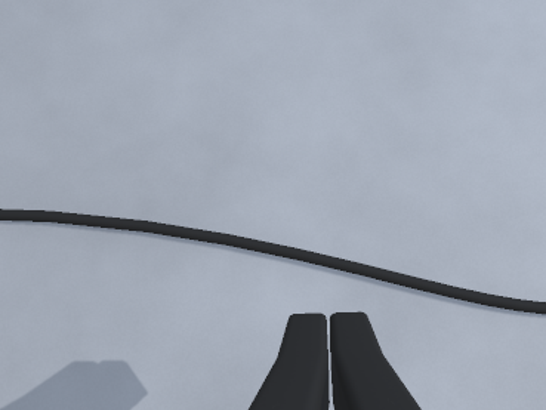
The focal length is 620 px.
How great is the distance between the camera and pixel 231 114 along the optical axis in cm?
25.6

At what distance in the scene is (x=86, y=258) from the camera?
243 millimetres

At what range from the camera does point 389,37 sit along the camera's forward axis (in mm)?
260

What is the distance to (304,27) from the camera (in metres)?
0.265

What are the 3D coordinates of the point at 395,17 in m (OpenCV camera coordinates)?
(0.054, -0.082, 0.263)

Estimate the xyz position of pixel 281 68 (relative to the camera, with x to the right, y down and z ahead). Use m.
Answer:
(0.004, -0.058, 0.260)

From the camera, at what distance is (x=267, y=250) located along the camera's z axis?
0.763 ft

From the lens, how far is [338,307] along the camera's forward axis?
230mm

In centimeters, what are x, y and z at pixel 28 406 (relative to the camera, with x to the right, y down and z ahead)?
(-8.7, 7.2, 22.9)

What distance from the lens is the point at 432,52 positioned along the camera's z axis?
0.257 meters

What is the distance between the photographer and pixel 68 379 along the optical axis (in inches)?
9.09

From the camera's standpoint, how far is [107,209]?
9.77 inches
